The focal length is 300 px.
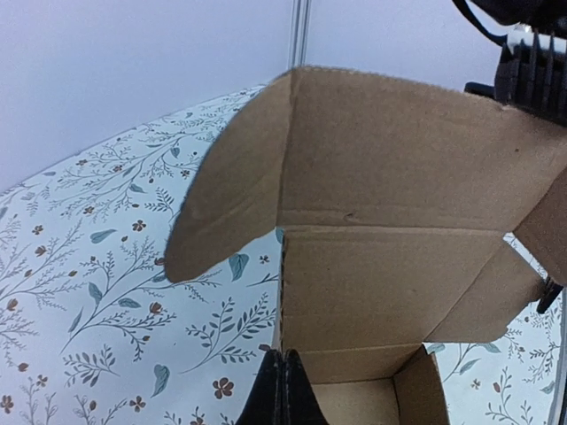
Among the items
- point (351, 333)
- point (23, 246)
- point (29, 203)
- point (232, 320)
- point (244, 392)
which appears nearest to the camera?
point (351, 333)

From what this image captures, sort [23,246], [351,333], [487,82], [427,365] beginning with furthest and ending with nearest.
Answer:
[487,82]
[23,246]
[427,365]
[351,333]

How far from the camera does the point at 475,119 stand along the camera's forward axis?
2.48 inches

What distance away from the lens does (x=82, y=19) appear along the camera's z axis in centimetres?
31.4

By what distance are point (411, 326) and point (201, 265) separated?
4.32 inches

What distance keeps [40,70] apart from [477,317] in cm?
54.0

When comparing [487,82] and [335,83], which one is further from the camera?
[487,82]

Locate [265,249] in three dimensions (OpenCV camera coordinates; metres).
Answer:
(-0.016, 0.042, 0.307)

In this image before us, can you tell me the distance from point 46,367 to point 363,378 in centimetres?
26.2

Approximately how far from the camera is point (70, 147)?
0.404m

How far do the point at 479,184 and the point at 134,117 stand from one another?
0.533 m

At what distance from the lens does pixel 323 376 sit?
7.24 inches

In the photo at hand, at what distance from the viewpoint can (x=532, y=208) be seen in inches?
3.26

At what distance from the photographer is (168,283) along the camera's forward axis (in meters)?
0.264

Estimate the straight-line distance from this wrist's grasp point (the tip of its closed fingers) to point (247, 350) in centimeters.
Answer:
14.8

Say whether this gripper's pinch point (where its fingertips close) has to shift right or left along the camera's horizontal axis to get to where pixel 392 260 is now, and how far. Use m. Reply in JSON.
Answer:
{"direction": "right", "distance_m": 0.039}

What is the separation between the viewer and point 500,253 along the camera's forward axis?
0.314 feet

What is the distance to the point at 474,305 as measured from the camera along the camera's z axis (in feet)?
0.387

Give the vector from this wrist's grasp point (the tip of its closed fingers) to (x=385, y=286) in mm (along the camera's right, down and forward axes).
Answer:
(41, -22, 18)

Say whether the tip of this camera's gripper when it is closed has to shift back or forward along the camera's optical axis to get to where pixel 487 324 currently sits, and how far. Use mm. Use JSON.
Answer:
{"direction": "forward", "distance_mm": 36}

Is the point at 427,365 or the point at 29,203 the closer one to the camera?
the point at 427,365

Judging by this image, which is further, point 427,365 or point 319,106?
point 427,365

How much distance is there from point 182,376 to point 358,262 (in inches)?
7.13

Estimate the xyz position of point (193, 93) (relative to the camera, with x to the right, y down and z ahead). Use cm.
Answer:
(-17.2, -22.6, 55.0)

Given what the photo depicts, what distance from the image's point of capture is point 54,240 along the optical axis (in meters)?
0.282

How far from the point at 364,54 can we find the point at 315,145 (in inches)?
25.52

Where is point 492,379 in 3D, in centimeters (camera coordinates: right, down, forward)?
(19.6, 16.0, 20.2)
